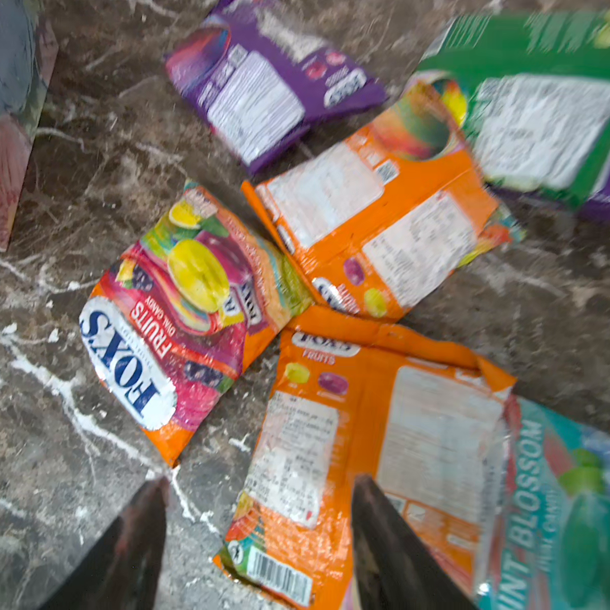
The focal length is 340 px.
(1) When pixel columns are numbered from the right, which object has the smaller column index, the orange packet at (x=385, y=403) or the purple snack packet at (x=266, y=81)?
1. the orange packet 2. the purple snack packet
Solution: 1. the orange packet
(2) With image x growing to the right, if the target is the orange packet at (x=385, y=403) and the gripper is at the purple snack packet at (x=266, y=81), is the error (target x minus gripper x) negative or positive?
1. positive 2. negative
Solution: 1. positive
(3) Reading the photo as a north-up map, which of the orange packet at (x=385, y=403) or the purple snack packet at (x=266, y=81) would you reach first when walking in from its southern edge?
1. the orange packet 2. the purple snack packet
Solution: 1. the orange packet
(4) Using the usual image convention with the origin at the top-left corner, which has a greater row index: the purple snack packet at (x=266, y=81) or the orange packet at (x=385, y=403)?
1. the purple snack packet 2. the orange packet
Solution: 2. the orange packet
